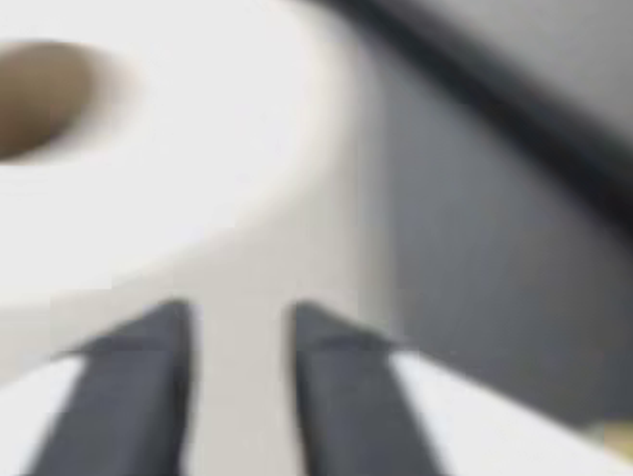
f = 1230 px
range to the surface at [612, 168]: 66.7 cm.
nearest pick (the surface at [83, 22], the surface at [535, 307]): The surface at [83, 22].
farther from camera (the surface at [524, 12] vs the surface at [499, 290]): The surface at [524, 12].
sensor-to-surface at [83, 247] distance: 23.7 cm.
distance camera to the surface at [201, 193]: 24.7 cm.
estimated 3D distance, the surface at [535, 307] to the surface at [83, 247]: 39.5 cm.
